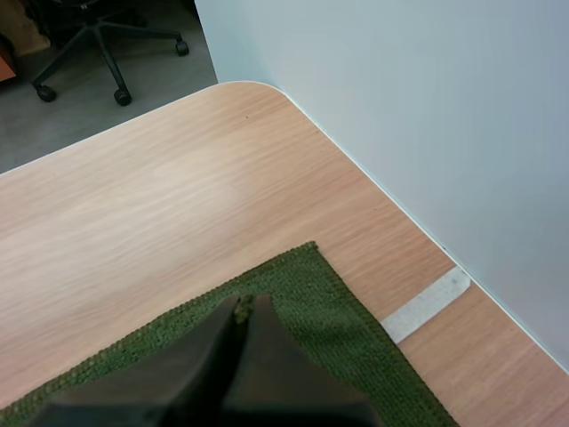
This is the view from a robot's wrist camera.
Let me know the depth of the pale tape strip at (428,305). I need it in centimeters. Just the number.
16
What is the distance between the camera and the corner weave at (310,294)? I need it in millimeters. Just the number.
169
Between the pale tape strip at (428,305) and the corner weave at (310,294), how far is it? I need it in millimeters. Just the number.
56
